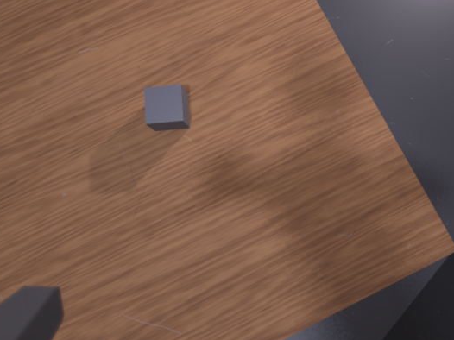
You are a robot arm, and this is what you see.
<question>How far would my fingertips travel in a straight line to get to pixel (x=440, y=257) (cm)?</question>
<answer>roughly 30.9 centimeters</answer>
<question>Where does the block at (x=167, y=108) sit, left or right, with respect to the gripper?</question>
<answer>Left, that's it.</answer>
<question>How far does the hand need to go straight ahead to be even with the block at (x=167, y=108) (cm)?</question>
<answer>I'd say 26.6 centimeters.</answer>
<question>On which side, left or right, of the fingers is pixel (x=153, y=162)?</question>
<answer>Left, I think.</answer>
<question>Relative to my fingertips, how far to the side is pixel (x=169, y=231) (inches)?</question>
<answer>It comes to 3.5 inches to the left.</answer>
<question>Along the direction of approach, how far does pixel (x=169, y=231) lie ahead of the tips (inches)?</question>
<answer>9.6 inches more.</answer>
